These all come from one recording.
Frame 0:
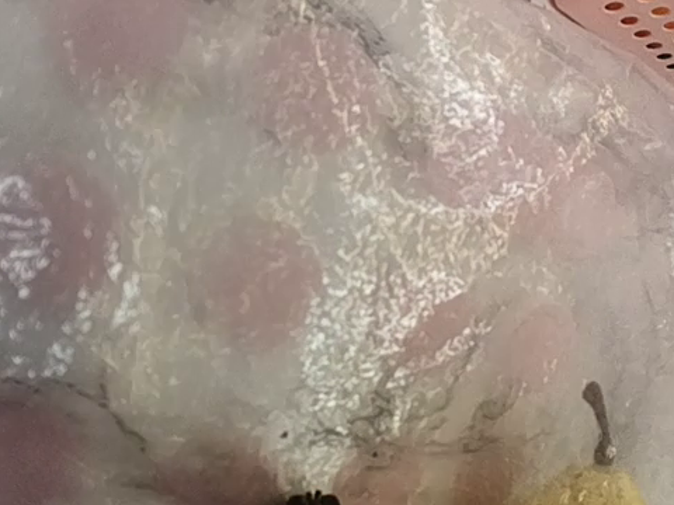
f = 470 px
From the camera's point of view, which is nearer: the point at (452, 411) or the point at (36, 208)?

the point at (36, 208)

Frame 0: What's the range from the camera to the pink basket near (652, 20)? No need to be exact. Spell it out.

one hundred fifty-six millimetres

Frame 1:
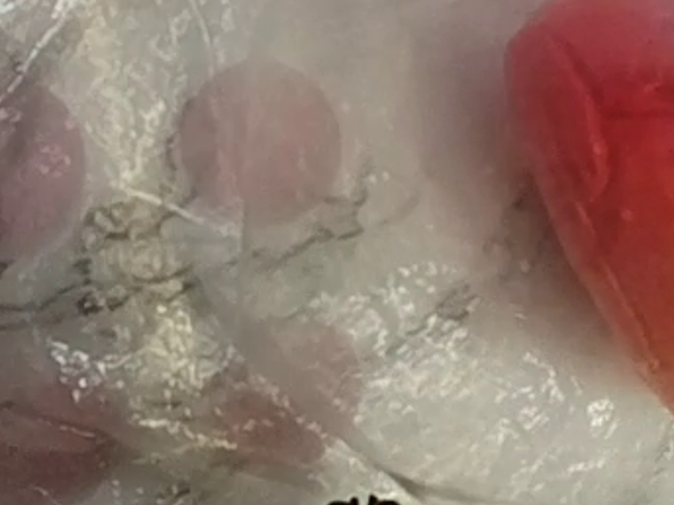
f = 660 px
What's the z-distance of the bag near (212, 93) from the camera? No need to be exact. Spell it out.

ninety-seven millimetres

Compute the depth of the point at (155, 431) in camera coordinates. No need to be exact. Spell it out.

ninety-eight millimetres

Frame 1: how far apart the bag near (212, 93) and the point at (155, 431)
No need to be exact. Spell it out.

fifty-three millimetres

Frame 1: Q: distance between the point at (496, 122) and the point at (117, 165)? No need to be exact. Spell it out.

sixty-eight millimetres

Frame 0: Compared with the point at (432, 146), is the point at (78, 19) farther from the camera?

no

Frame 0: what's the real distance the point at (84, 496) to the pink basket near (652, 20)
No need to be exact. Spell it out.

two hundred forty-six millimetres

